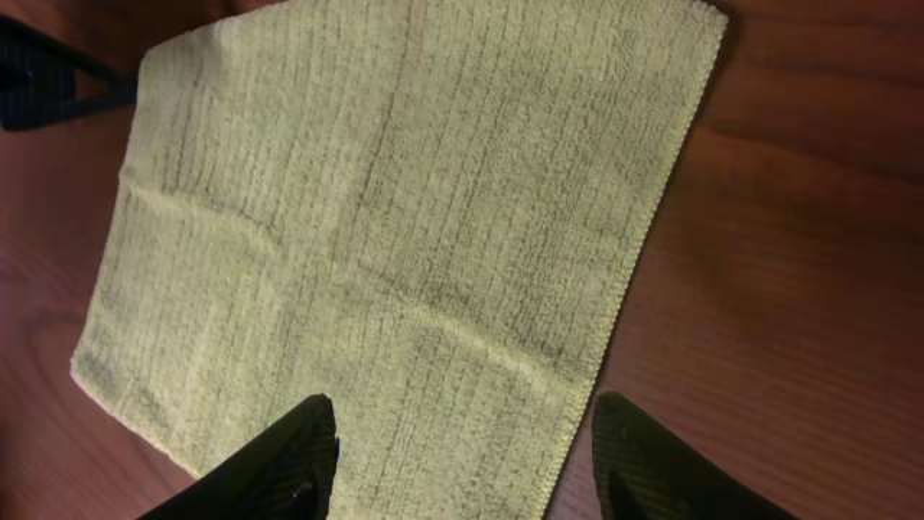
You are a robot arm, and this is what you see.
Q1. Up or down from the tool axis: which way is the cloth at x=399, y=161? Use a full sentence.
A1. For pointing at the cloth at x=399, y=161, the required vertical shift in the gripper's frame is up.

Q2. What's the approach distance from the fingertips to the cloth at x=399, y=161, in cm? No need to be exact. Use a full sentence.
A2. Measured along the approach axis, the fingertips are short of the cloth at x=399, y=161 by 15 cm.

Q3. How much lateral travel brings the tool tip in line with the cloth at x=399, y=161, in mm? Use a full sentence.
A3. Seen from the wrist camera, the cloth at x=399, y=161 is offset from the fingertips by 28 mm left.

